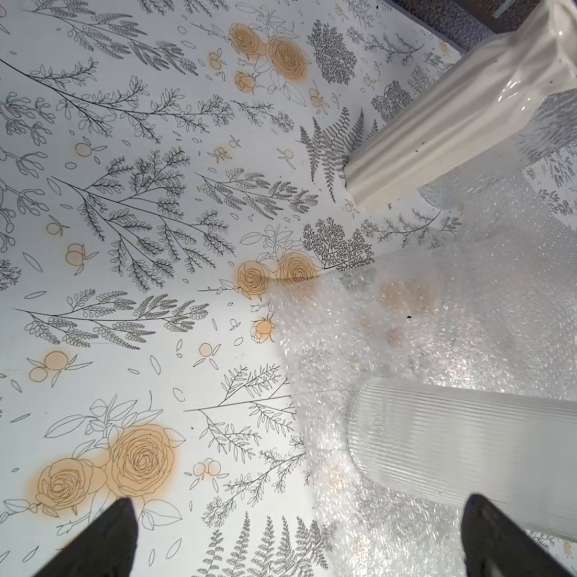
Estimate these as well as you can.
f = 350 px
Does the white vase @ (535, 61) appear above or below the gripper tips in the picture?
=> above
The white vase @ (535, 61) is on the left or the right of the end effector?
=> right
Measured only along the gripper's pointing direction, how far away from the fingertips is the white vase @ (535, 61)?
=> 18cm
